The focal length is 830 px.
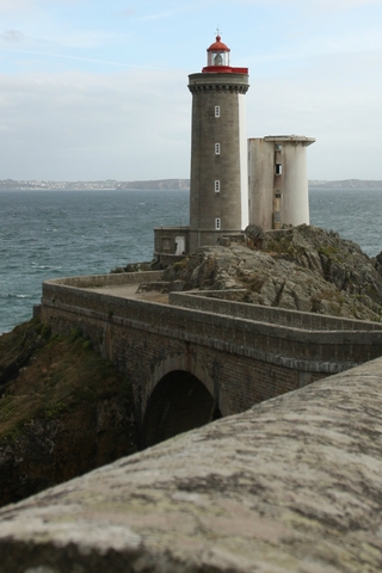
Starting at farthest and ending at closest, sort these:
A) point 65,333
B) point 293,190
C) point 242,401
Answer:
point 293,190 > point 65,333 > point 242,401

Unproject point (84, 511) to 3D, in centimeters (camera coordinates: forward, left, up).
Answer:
(220, 28, -60)

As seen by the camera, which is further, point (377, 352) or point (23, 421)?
point (23, 421)

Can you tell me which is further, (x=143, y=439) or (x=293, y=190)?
(x=293, y=190)

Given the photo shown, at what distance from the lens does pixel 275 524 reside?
7.20ft

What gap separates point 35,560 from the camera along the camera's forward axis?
197cm

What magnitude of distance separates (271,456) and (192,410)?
18.3 meters

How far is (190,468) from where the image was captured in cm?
270

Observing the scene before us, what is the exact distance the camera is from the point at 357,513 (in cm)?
241

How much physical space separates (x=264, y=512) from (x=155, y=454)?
1.15 metres

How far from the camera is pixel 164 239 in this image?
39453 mm

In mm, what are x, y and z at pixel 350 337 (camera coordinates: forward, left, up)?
(13941, -2677, -854)

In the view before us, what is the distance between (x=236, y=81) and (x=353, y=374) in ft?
104

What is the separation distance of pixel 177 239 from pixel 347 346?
25573 millimetres

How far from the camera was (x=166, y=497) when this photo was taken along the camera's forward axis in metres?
2.33

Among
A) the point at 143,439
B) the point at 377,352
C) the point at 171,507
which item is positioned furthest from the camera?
the point at 143,439

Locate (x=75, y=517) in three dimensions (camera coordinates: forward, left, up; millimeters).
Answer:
(2140, 298, -598)

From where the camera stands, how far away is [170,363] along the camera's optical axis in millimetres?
19810

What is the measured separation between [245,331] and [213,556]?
14511 mm

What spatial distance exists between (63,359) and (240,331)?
9.40 meters

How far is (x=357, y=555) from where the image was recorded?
2120 mm

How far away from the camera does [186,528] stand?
2.08m
